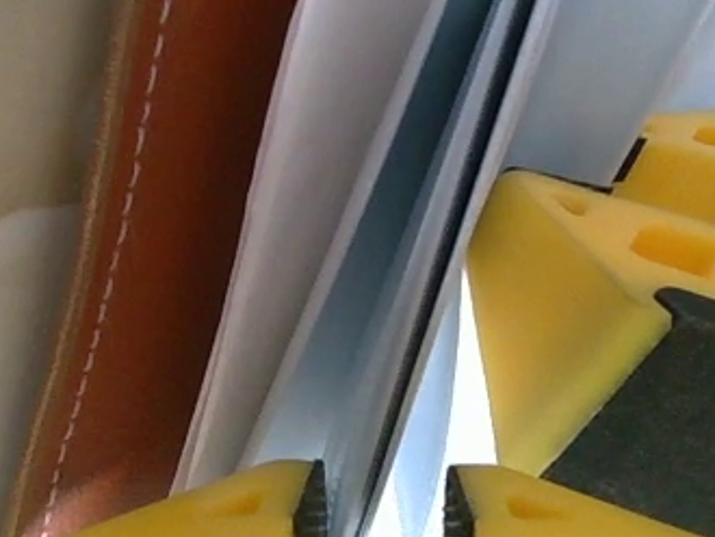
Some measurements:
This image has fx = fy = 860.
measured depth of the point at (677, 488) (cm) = 9.7
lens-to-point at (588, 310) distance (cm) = 9.7
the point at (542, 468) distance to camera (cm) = 10.6
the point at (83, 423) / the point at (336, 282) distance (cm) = 3.1
